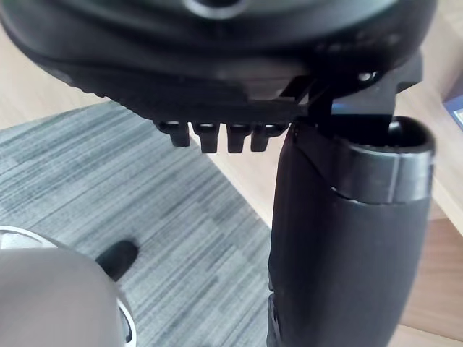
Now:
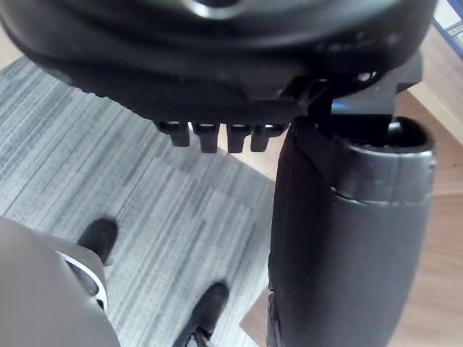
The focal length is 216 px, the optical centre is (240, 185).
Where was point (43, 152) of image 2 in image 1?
[111, 170]
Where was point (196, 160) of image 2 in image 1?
[230, 215]
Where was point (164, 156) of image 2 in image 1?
[204, 203]
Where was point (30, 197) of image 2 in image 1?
[83, 203]
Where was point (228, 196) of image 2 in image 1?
[248, 260]
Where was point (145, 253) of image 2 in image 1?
[151, 290]
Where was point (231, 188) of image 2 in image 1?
[253, 253]
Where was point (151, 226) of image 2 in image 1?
[167, 265]
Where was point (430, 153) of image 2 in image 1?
on the gripper
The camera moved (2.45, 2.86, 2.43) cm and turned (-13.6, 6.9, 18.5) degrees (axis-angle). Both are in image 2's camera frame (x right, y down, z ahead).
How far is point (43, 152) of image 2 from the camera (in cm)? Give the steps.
Same point in image 1: (111, 170)
Lens distortion: small
Without the rotation = (111, 170) rotated by (13.6, -6.9, -18.5) degrees = (63, 166)
Disparity in x = 63 − 43 = 20 px
Pixels from centre = 63 − 240 = -177 px
Depth = (focal length × move right − pixels from centre × move ahead) ÷ disparity = (216 × 2.45 − (-177) × 2.43) ÷ 20 = (529.2 − (-430.11)) ÷ 20 = 959.31 ÷ 20 = 48.0 cm
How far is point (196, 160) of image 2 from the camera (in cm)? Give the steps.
Same point in image 1: (230, 215)
Lens distortion: small
Without the rotation = (230, 215) rotated by (13.6, -6.9, -18.5) degrees = (206, 170)
Disparity in x = 206 − 196 = 10 px
Pixels from centre = 206 − 240 = -34 px
Depth = (focal length × move right − pixels from centre × move ahead) ÷ disparity = (216 × 2.45 − (-34) × 2.43) ÷ 10 = (529.2 − (-82.62)) ÷ 10 = 611.82 ÷ 10 = 61.2 cm
